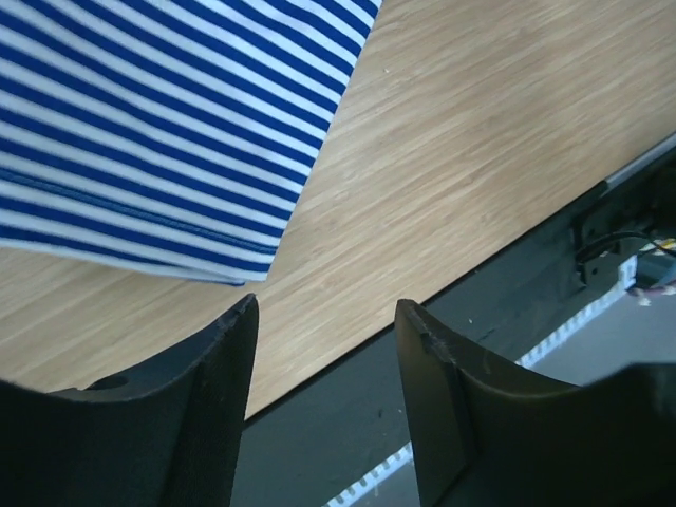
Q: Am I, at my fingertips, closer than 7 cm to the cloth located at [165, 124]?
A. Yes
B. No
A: B. No
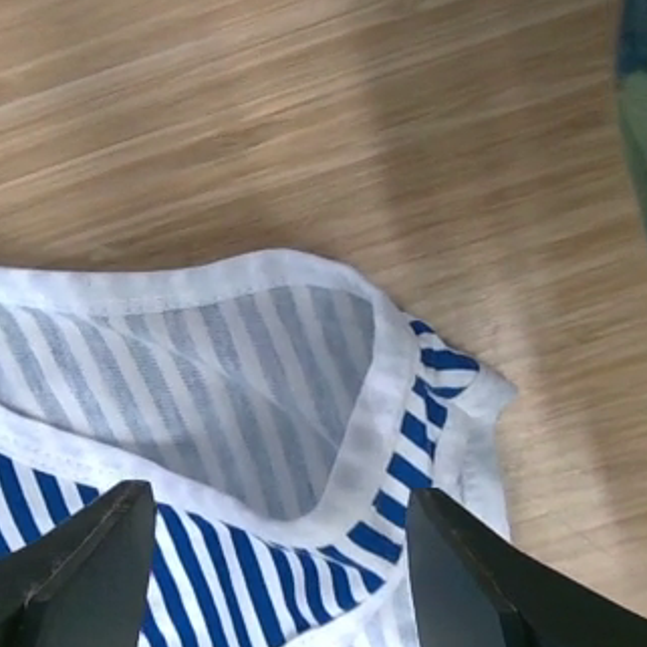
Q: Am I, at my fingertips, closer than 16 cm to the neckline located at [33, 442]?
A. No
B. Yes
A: B. Yes
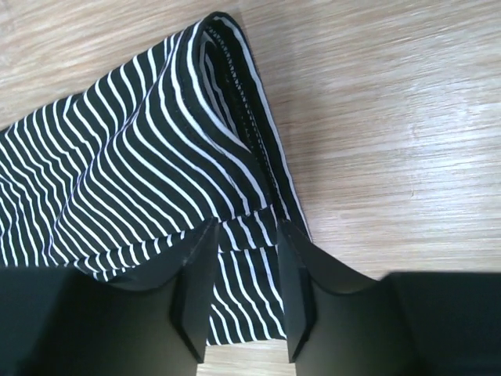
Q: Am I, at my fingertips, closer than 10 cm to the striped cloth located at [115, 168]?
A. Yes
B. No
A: A. Yes
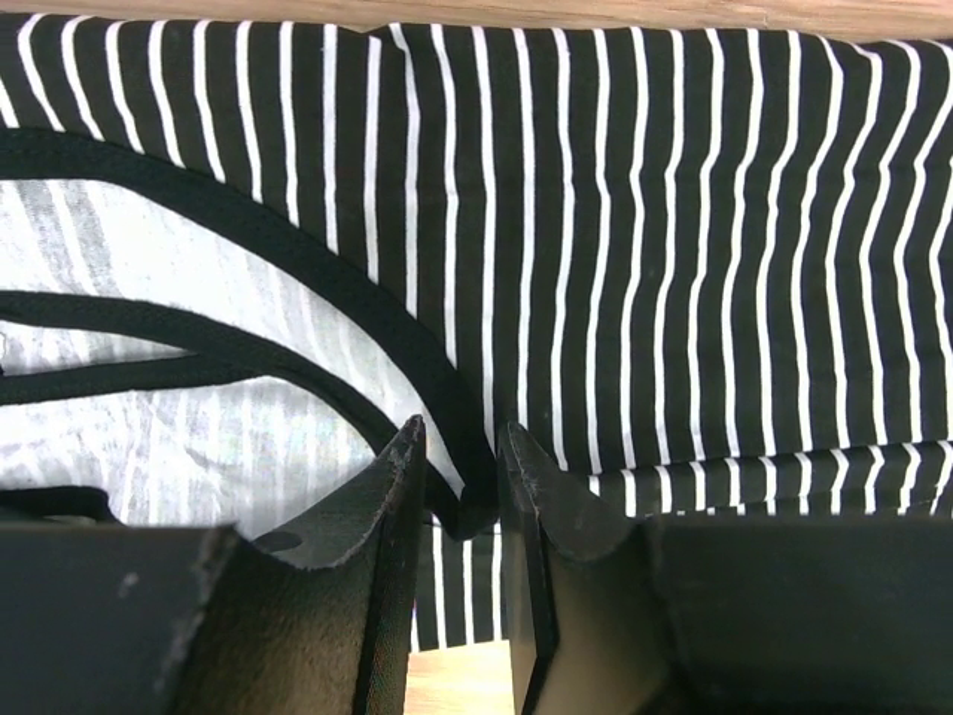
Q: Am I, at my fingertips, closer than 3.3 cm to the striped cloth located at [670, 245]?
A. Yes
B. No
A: B. No
